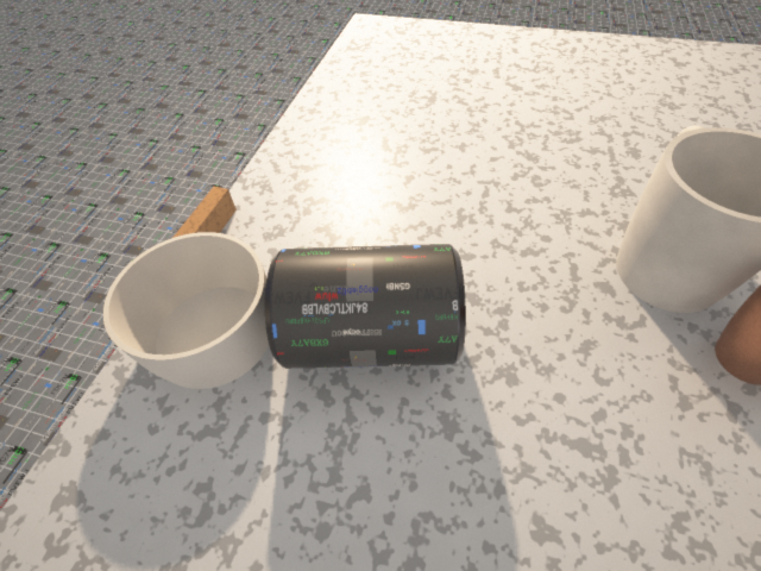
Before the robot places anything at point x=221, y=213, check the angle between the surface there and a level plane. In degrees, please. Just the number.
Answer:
90
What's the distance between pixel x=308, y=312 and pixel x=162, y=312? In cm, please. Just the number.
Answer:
13.8
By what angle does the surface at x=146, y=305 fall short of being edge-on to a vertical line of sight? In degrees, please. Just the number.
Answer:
8
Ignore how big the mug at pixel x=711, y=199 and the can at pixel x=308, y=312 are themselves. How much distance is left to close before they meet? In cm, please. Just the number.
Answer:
12.3
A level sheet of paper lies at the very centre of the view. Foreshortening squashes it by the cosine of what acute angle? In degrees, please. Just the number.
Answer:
37
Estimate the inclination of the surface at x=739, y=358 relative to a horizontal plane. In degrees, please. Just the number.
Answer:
81
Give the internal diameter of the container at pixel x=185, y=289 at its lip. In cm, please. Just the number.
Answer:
8.9
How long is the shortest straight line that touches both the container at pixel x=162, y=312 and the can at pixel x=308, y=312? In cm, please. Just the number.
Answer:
0.7
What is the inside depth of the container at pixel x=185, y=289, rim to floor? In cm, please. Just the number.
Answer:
5.0
